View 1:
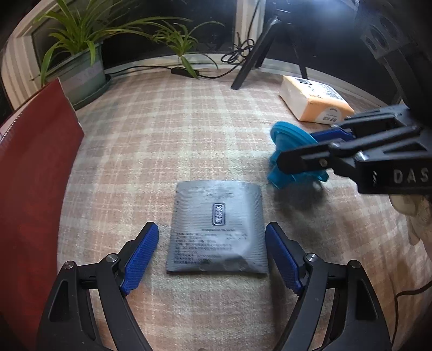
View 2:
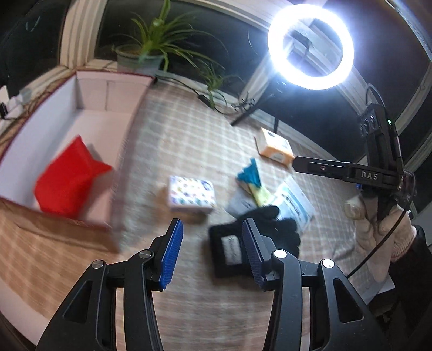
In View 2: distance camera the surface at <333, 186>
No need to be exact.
0.58 m

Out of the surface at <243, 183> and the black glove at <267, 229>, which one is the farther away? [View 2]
the surface at <243, 183>

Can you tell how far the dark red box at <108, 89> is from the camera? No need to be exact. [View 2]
0.27 m

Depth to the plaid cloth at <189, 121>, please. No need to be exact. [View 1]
0.21 m

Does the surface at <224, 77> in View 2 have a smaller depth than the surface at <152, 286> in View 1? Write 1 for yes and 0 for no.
0

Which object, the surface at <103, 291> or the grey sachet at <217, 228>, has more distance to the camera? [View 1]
the grey sachet at <217, 228>

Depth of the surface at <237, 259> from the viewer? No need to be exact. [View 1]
0.11 m

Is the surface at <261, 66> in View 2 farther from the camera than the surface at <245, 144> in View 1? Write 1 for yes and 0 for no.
1

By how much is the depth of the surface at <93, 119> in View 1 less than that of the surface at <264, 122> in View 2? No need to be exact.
0.39 m

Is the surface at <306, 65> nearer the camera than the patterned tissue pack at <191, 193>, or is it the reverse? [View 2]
the patterned tissue pack at <191, 193>

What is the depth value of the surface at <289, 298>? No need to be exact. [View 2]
0.05 m

